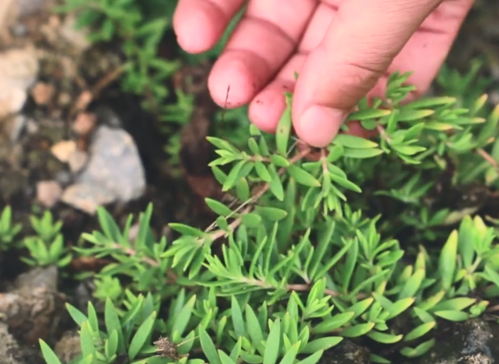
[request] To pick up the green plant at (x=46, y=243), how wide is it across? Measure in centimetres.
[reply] 1.9 cm
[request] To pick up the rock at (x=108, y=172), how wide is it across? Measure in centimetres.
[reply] 2.5 cm
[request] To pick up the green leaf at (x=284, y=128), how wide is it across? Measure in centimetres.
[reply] 0.4 cm
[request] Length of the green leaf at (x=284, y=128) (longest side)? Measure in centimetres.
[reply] 2.0 cm
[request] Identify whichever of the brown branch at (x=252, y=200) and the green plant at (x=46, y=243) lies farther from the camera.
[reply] the green plant
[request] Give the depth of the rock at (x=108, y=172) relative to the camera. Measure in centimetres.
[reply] 33.4 cm
